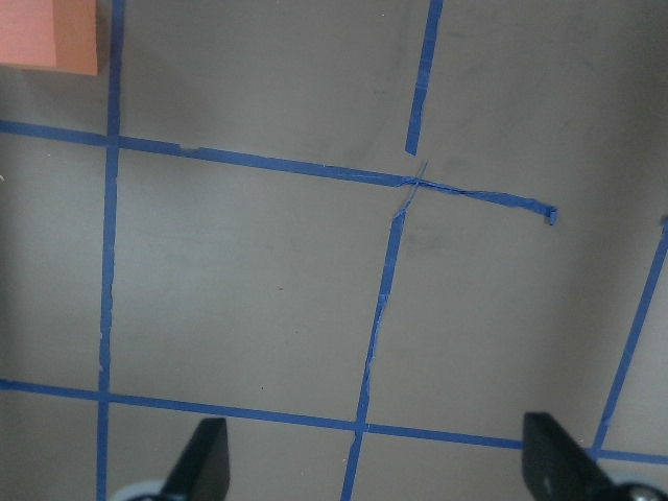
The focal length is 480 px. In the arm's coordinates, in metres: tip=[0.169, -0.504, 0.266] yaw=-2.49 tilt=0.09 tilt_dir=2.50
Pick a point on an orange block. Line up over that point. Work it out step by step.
Orange block: pixel (45, 33)
Where the gripper would land: (344, 259)
Offset right in the image ≈ -0.199 m
Offset up in the image ≈ 0.174 m
Image right, in the arm's axes = (cos(yaw), sin(yaw)) = (cos(-2.49), sin(-2.49)) = (-0.795, -0.606)
Image up, in the arm's axes = (-sin(yaw), cos(yaw)) = (0.606, -0.795)
Move = offset right * image right + offset up * image up = -0.199 * (-0.795, -0.606) + 0.174 * (0.606, -0.795) = (0.264, -0.018) m
Target = tip + move = (0.169, -0.504) + (0.264, -0.018) = (0.433, -0.522) m
Length of the move = sqrt(0.264^2 + (-0.018)^2) = 0.265 m
Lined up before the move (within 0.02 m)? 0.265 >= 0.02, so no
